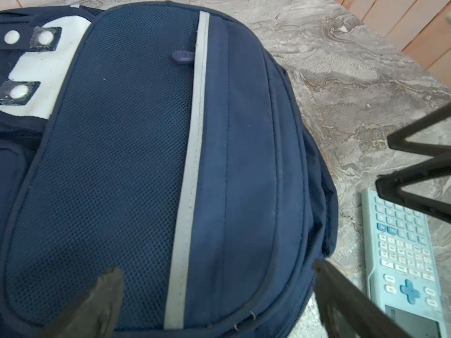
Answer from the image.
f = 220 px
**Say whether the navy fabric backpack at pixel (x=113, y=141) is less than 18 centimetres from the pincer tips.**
Yes

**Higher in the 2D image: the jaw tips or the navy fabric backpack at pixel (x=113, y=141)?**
The navy fabric backpack at pixel (x=113, y=141)

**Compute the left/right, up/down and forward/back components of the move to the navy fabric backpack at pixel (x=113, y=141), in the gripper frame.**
Left: 6.9 centimetres; up: 2.7 centimetres; forward: 7.2 centimetres

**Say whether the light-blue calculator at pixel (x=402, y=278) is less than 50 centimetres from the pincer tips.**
Yes

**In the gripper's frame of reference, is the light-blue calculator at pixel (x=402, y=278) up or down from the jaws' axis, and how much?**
Down: 13.9 centimetres

